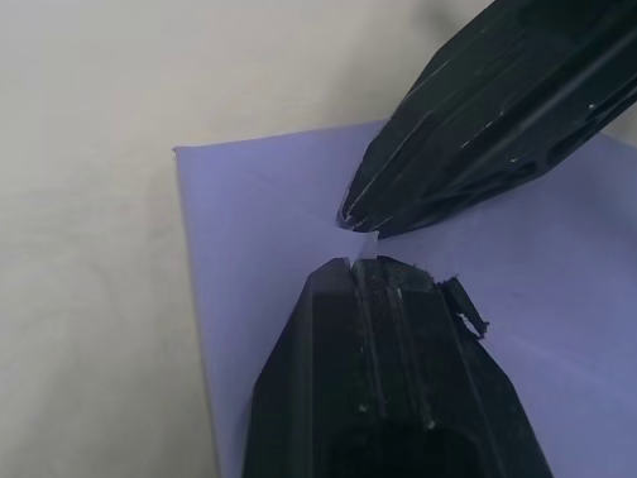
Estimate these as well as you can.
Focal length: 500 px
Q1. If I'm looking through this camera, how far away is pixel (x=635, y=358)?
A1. 9.7 cm

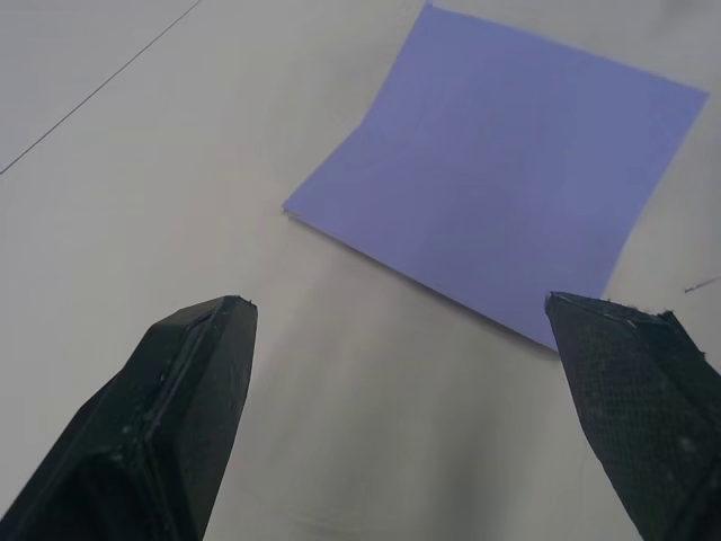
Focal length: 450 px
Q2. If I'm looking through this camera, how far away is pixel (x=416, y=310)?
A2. 18.1 cm

